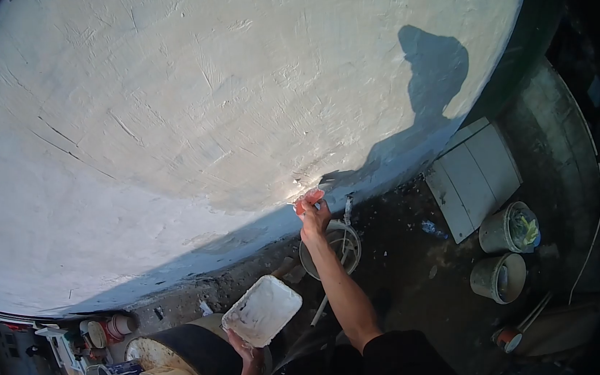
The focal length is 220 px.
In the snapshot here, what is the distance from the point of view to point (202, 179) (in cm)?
38.2

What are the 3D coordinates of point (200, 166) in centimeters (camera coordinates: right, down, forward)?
(-16.8, -3.6, 35.1)

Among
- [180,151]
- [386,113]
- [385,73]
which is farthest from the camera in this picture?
[386,113]

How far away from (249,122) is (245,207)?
33.6 cm

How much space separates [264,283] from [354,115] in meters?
0.431

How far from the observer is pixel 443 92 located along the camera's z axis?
49.3 cm

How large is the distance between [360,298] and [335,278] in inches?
2.82

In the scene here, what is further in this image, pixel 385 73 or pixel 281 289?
pixel 281 289

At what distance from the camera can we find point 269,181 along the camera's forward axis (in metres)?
0.521

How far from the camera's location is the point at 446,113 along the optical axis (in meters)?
0.639

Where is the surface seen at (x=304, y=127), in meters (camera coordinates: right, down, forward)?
(0.010, -0.106, 0.387)

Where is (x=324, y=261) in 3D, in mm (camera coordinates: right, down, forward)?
(56, 165, 477)

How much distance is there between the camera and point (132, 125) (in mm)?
204

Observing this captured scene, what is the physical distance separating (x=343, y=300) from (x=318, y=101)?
1.263 feet

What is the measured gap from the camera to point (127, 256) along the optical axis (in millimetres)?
514

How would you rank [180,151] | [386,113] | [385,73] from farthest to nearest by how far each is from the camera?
[386,113] > [385,73] > [180,151]

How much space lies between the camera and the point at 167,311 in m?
1.522

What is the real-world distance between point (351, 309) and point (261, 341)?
0.235 metres

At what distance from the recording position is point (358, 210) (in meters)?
1.486

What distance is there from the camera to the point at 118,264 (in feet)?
1.755

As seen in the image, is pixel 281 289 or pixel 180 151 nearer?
pixel 180 151

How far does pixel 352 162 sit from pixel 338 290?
0.363 meters
